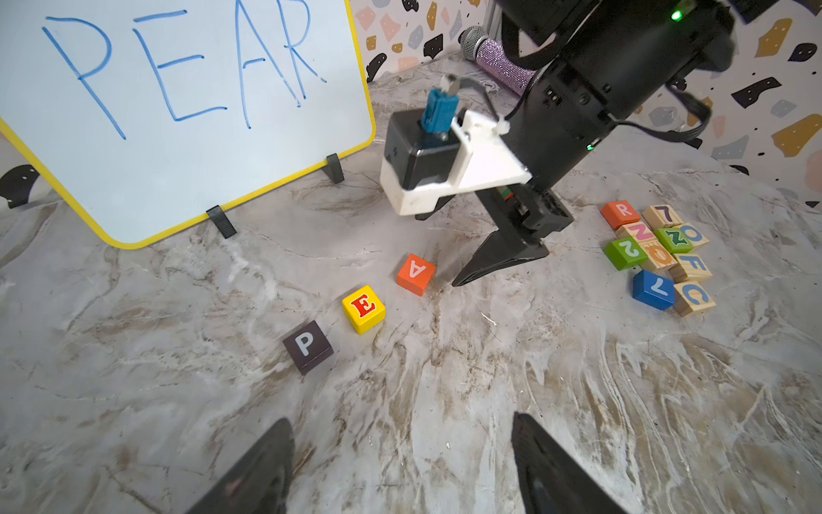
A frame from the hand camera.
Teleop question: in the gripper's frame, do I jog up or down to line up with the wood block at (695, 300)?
down
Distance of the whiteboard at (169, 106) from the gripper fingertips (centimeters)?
about 31.3 centimetres
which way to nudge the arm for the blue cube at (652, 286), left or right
right
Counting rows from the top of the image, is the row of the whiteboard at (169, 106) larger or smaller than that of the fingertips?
smaller
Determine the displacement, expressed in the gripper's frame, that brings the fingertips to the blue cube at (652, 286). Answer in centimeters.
25.3 centimetres to the right / 6.2 centimetres down / 19.2 centimetres forward
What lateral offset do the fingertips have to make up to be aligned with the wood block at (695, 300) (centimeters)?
29.2 centimetres to the right
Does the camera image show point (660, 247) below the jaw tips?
no
